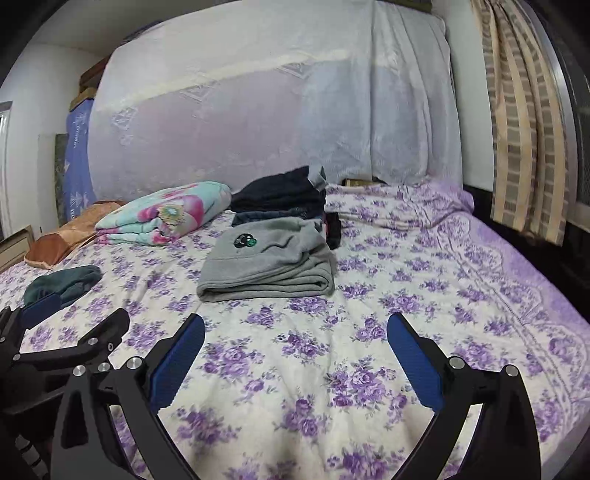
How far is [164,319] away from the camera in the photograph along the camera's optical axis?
0.31 metres

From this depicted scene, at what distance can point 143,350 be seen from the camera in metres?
0.24

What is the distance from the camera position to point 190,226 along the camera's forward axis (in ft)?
2.11

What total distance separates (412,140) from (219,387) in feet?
3.17

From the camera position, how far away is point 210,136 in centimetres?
83.5

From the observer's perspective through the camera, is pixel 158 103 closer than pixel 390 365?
No

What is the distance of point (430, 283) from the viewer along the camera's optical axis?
385mm

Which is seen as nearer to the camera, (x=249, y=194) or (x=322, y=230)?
(x=322, y=230)

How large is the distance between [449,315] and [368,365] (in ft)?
0.56

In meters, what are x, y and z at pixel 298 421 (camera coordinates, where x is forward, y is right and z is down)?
(0.169, 0.001, 0.159)

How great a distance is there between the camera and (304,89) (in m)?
0.74

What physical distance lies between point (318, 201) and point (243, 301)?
312 millimetres

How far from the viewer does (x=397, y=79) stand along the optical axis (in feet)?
2.18

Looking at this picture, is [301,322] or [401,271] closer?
[301,322]

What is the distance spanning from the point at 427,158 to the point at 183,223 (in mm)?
934

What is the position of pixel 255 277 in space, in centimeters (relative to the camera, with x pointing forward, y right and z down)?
(36.7, -6.9, 4.2)

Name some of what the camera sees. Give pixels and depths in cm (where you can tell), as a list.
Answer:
- flowered bedspread (406, 295): 35.8 cm
- striped curtain (524, 122)
- folded floral blanket (166, 212): 56.9 cm
- crumpled dark teal garment (63, 284)

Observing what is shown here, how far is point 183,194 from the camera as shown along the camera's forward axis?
72.4cm
